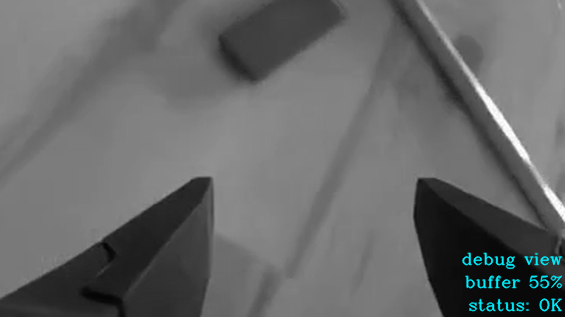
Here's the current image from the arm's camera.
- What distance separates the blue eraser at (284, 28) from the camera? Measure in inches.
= 6.4
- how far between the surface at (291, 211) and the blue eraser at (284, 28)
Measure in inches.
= 2.3
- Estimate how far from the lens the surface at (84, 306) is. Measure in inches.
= 2.2
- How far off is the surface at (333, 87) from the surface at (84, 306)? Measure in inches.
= 4.9
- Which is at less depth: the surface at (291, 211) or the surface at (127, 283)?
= surface at (127, 283)
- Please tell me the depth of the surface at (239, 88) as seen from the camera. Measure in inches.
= 6.2
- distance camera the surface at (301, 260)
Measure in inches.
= 5.8
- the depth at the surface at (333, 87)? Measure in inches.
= 6.6
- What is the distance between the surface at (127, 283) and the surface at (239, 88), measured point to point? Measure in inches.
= 4.0
